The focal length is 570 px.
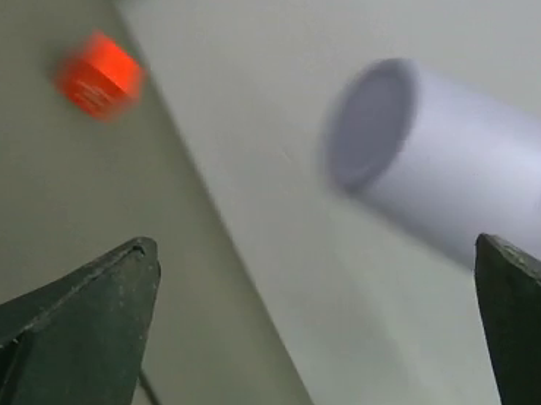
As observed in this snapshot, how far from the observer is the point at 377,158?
0.235 m

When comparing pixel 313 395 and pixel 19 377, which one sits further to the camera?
pixel 313 395

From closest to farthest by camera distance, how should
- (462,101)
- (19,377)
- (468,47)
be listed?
(19,377)
(462,101)
(468,47)

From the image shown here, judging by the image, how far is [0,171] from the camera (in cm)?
55.0

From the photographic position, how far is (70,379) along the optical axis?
0.337 ft

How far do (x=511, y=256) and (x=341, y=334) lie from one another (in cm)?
73.1

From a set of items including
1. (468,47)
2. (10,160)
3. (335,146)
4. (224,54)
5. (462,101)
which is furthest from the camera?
(224,54)

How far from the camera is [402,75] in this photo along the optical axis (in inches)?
9.29

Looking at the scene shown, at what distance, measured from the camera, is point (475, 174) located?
0.753 ft

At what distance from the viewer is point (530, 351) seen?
0.108 metres

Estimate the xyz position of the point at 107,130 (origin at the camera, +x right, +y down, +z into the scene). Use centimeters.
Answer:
(-19.4, -8.6, 69.5)

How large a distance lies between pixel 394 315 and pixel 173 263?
0.313 m

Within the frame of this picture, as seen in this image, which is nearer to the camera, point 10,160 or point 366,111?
point 366,111

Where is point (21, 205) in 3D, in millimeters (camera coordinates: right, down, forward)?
(-234, 2, 555)

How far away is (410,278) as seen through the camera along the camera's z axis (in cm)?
77.0

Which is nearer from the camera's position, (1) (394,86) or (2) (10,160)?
(1) (394,86)

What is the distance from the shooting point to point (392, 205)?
0.240 m

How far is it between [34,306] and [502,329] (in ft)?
0.311

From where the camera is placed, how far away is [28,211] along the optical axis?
0.560m

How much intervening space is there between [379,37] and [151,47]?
0.354 metres

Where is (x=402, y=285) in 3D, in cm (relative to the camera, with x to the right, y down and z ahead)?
(18.1, 11.4, 77.6)

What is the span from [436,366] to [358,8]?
19.44 inches

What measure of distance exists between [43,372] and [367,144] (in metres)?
0.177
